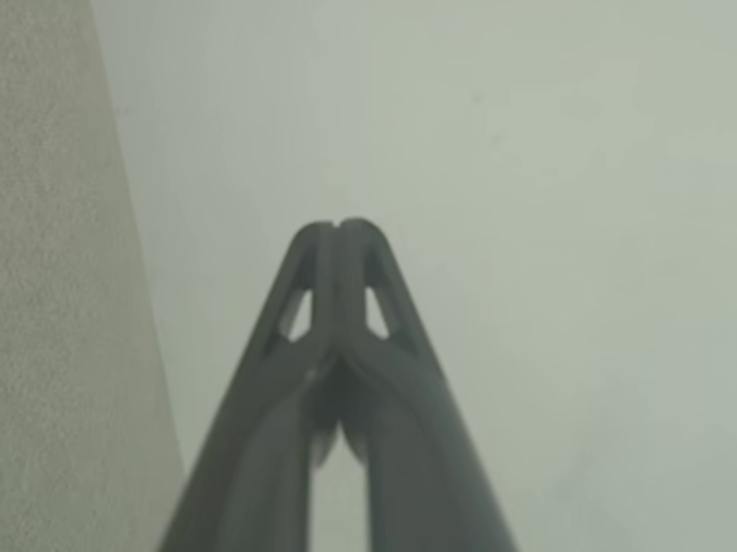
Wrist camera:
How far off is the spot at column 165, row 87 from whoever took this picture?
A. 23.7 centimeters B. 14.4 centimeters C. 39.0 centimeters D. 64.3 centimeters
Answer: D
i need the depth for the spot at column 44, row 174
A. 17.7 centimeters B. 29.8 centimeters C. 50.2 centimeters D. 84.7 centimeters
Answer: B
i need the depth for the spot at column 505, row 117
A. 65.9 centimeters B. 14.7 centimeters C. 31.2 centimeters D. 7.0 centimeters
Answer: A
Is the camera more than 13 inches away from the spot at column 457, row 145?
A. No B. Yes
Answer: B
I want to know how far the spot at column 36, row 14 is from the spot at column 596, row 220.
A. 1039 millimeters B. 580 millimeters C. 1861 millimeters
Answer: B
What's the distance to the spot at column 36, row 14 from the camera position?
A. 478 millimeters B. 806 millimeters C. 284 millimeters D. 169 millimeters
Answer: C
